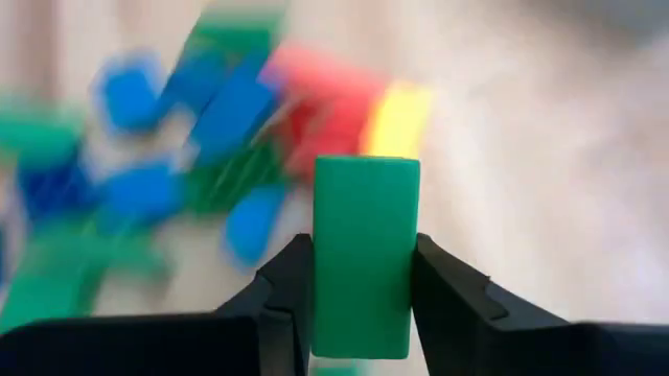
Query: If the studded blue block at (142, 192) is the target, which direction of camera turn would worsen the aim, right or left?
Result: right
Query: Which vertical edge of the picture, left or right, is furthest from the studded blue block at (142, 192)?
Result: right
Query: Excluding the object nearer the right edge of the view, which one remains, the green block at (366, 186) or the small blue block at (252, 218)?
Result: the small blue block
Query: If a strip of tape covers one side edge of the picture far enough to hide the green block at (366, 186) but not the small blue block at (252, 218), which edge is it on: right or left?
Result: right
